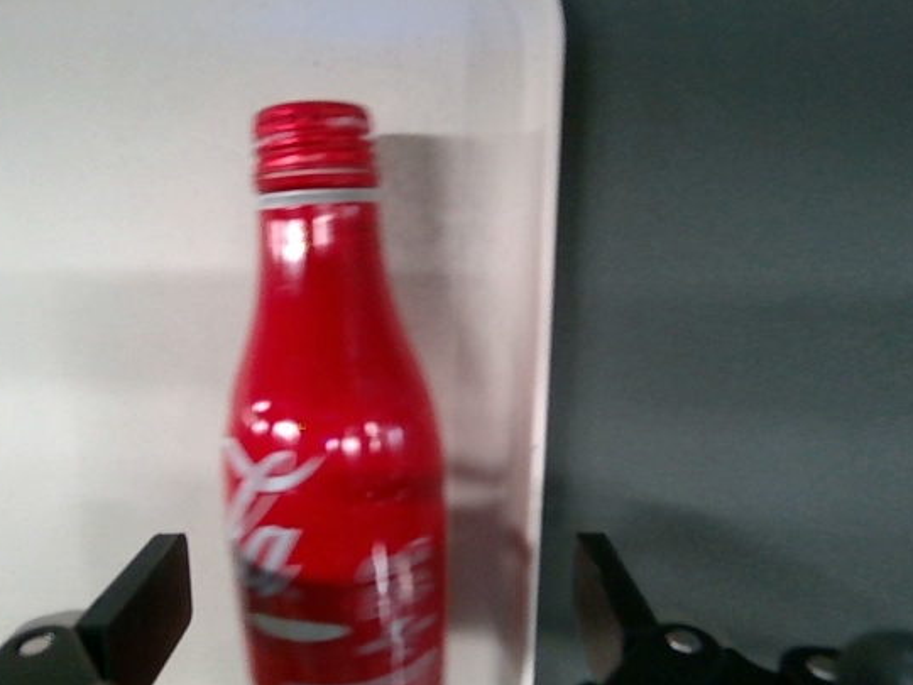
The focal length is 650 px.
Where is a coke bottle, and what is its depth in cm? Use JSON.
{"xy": [332, 476], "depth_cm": 13.9}
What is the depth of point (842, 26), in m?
0.158
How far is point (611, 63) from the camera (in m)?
0.168
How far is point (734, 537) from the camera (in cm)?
17.3
